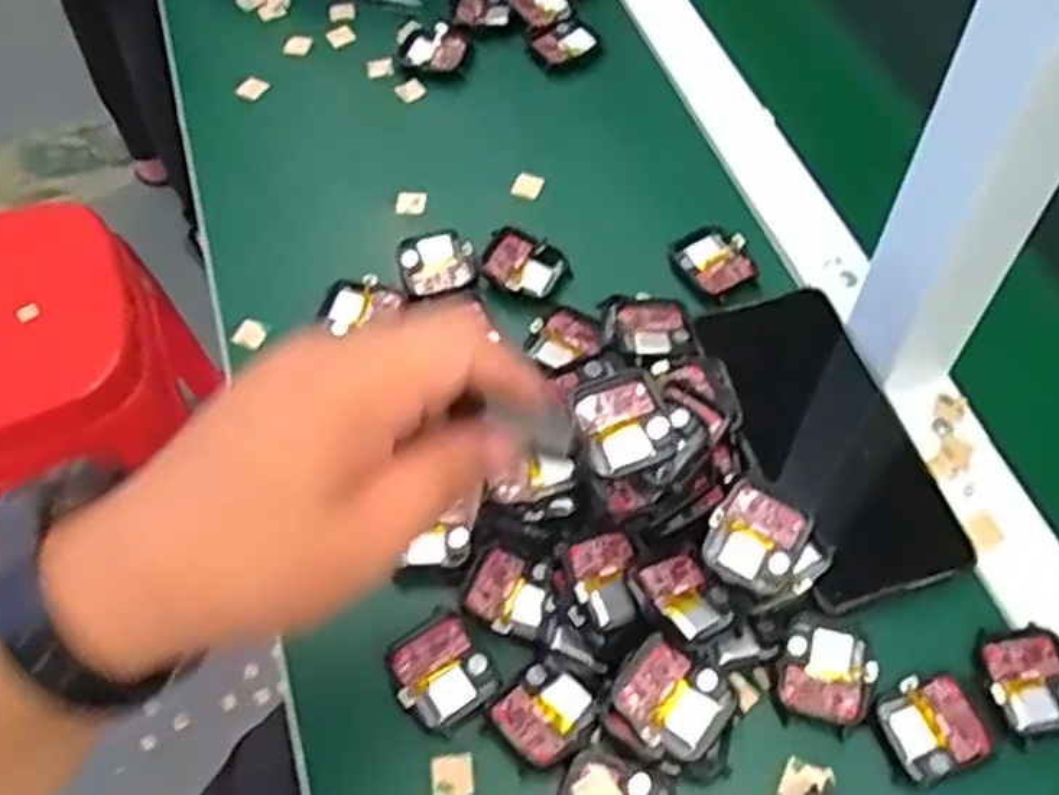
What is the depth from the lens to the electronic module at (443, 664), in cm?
38.8
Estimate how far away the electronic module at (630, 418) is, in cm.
38.4
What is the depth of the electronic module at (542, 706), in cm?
37.9
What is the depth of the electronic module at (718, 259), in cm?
51.2
